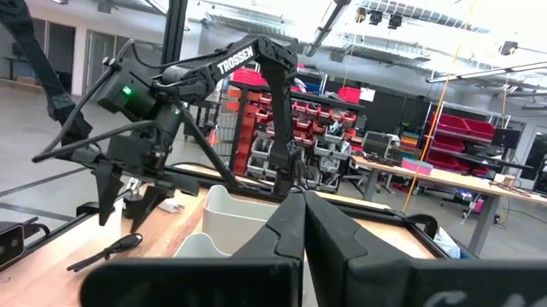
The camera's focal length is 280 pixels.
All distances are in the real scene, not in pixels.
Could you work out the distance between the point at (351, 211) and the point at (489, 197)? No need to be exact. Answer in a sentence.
The point at (351, 211) and the point at (489, 197) are 2.4 m apart.
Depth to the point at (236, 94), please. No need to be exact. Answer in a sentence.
The point at (236, 94) lies at roughly 2.7 m from the camera.
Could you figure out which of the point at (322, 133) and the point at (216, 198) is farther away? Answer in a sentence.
Comparing how far the point at (322, 133) and the point at (216, 198) are from the camera, the farther is the point at (322, 133).
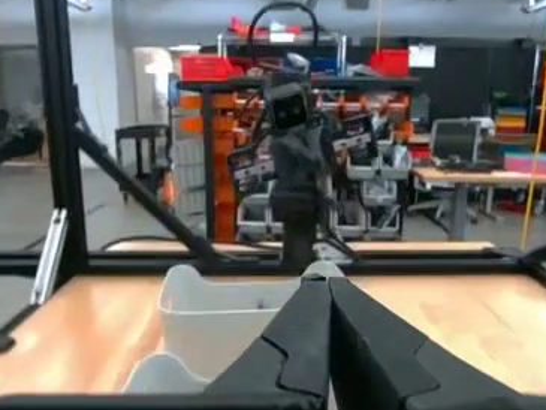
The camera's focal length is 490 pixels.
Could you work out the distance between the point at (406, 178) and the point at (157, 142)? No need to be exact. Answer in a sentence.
The point at (406, 178) and the point at (157, 142) are 2.9 m apart.
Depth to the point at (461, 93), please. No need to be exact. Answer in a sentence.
The point at (461, 93) lies at roughly 3.7 m from the camera.
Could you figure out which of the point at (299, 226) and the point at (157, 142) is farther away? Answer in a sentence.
Comparing how far the point at (299, 226) and the point at (157, 142) are from the camera, the farther is the point at (157, 142).
